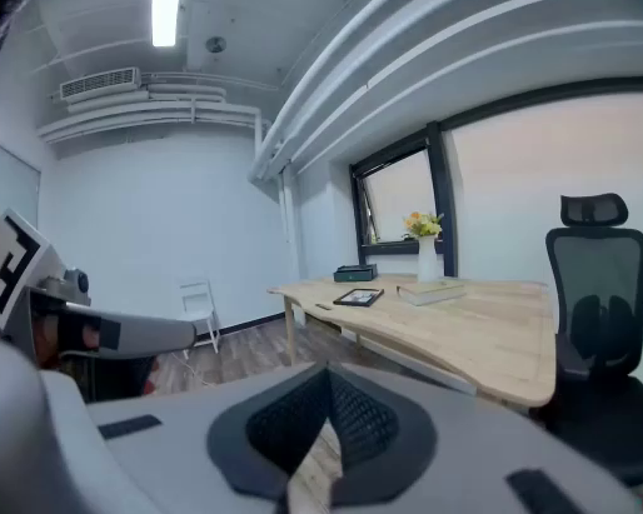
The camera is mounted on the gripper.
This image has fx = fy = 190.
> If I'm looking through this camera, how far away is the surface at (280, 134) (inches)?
57.7 inches, roughly.
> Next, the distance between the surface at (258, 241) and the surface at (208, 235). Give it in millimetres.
Roughly 620 millimetres in a straight line.
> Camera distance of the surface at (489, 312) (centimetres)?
Maybe 41.3 centimetres.
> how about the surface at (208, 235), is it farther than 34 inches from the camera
Yes
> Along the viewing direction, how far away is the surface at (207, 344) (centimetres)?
About 191.3 centimetres.
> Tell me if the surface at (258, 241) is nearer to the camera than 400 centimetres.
Yes
